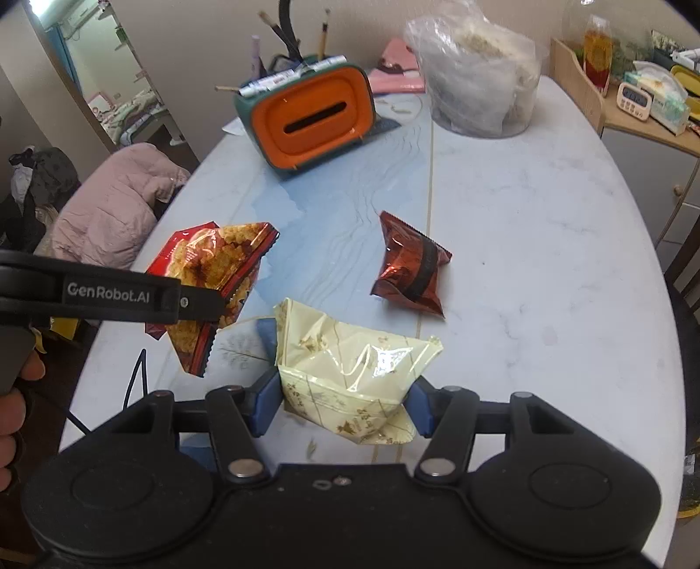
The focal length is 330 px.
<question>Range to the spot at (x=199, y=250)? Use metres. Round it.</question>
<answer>Roughly 0.17 m.</answer>
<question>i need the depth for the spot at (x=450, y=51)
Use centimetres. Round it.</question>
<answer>Its depth is about 35 cm.</answer>
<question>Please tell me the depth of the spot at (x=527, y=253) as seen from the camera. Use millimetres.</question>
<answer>It's about 319 mm away.</answer>
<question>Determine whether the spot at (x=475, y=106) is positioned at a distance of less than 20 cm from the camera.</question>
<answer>No</answer>
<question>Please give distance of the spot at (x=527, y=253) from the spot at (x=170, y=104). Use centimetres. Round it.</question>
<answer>~123 cm</answer>
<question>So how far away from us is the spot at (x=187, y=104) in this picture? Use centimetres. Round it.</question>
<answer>About 92 cm from the camera.</answer>
